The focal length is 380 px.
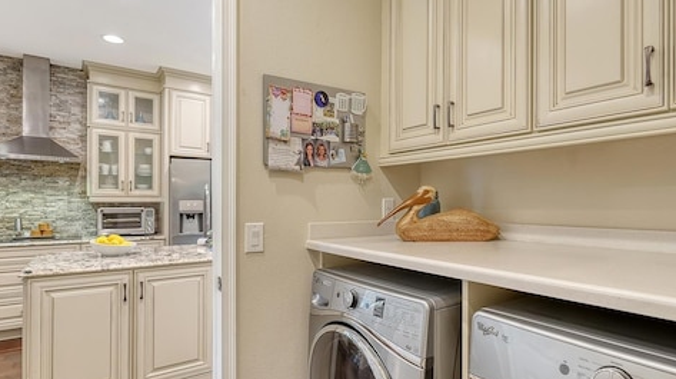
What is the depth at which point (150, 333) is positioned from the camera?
7.85 ft

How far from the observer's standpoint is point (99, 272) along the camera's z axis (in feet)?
7.37

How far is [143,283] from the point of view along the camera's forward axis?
2.37 metres

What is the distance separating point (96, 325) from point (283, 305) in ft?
4.50

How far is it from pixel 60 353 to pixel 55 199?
2.79m

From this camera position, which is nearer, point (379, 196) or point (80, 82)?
point (379, 196)

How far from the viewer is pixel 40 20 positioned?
10.8ft

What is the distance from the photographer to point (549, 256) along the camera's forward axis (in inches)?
45.1

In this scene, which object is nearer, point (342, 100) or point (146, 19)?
point (342, 100)

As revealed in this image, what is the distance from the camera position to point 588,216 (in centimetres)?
139

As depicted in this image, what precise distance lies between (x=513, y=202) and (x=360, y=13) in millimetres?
1125

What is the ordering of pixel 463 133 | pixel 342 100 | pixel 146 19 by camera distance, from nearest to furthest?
pixel 463 133 < pixel 342 100 < pixel 146 19

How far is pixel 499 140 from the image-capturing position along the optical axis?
4.52 ft

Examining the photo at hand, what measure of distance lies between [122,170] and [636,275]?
466 cm

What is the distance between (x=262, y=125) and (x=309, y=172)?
279mm

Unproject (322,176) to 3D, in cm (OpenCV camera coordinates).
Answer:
(-7, -5, 171)

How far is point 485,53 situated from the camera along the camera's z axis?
142cm

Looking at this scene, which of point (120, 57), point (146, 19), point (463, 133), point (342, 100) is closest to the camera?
point (463, 133)

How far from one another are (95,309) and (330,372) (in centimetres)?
157

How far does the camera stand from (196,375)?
2.56m

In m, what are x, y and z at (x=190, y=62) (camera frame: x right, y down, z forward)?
(-1.53, -1.32, 4.18)

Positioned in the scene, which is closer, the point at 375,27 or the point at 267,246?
the point at 267,246

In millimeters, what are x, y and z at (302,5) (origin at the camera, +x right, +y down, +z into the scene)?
(-148, -782, 1687)
